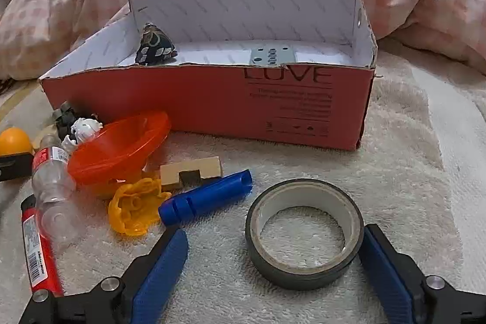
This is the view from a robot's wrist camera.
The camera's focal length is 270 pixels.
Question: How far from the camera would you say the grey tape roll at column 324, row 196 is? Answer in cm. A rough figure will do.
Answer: The grey tape roll at column 324, row 196 sits about 12 centimeters away.

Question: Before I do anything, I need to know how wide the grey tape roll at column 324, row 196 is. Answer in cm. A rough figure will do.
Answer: 5 centimeters or so.

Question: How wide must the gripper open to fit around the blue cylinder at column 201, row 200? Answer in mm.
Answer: Just about 13 millimeters.

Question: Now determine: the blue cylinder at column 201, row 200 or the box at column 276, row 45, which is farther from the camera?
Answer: The box is further away.

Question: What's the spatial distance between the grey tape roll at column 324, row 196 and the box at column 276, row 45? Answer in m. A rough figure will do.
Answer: Around 0.18 meters.

